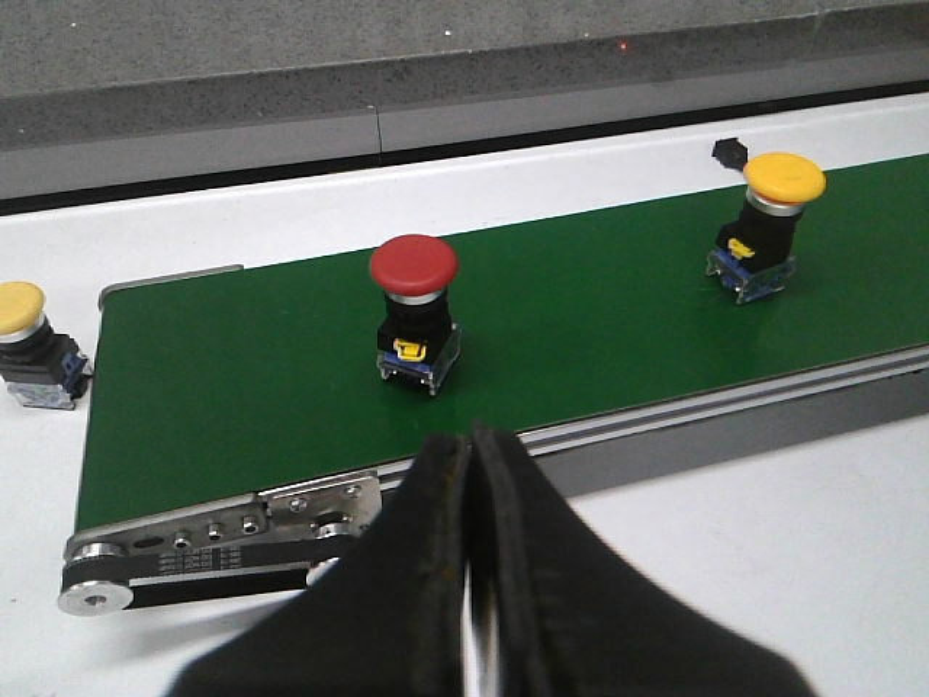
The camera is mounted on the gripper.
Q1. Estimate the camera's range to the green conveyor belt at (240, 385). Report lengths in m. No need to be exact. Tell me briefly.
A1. The depth of the green conveyor belt at (240, 385) is 0.36 meters.

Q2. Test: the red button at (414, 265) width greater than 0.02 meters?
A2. Yes

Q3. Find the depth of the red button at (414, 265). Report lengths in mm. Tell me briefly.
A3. Seen from the camera, the red button at (414, 265) lies at a depth of 305 millimeters.

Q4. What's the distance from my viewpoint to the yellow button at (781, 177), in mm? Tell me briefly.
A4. Looking through the camera, the yellow button at (781, 177) is about 352 millimeters away.

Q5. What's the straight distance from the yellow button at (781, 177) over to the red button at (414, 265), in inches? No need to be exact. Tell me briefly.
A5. Going straight from the yellow button at (781, 177) to the red button at (414, 265) covers 7 inches.

